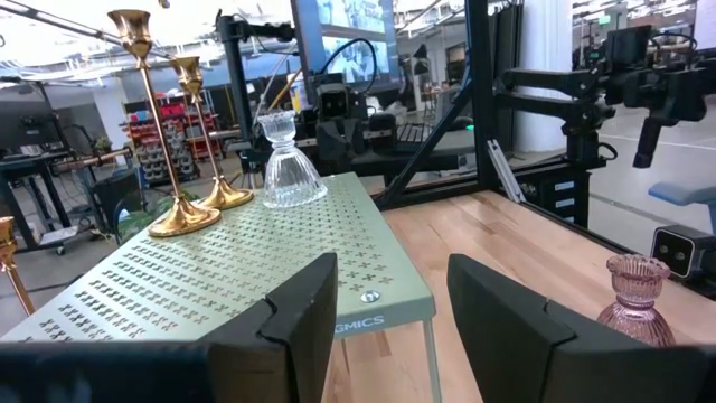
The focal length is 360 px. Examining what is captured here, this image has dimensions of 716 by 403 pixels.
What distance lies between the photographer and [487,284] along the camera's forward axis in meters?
0.082

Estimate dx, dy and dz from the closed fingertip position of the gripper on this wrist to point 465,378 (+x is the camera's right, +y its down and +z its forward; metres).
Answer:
(0.082, 0.134, 0.208)

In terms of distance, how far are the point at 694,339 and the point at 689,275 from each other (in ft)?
0.345

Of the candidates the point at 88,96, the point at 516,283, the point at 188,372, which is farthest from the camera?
the point at 88,96

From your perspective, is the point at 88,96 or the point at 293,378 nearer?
the point at 293,378

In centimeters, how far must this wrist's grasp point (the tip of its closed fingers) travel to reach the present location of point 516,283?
3.7

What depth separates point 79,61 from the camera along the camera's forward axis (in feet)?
11.765

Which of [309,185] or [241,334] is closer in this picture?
[241,334]

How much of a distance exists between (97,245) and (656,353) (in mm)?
3405

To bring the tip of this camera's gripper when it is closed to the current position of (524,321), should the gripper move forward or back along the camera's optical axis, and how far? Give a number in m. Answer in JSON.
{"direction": "back", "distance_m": 0.043}

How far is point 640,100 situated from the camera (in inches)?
27.56

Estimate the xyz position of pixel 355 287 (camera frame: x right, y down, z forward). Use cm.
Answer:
(-0.3, 4.5, 20.2)

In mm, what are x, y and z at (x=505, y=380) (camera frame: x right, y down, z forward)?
(30, 36, 74)

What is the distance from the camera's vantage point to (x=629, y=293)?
278 millimetres

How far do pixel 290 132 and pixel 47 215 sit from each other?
3.889m

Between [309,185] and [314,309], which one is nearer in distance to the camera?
[314,309]

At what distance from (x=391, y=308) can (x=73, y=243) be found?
11.678ft

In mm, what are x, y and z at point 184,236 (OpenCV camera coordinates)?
(-155, 27, 316)

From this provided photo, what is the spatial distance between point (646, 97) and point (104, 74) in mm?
4502

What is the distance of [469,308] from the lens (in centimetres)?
9.0

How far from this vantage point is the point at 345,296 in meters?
0.196

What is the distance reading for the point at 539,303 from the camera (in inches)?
2.87

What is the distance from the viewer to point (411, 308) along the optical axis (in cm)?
18.3

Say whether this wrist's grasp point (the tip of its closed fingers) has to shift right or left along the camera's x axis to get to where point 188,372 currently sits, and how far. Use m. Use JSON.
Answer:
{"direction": "left", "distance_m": 0.027}

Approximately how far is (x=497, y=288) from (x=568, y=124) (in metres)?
0.896

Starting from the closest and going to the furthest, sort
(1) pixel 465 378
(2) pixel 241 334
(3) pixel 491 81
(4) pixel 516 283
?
(2) pixel 241 334, (4) pixel 516 283, (1) pixel 465 378, (3) pixel 491 81

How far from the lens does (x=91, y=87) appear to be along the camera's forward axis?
3661mm
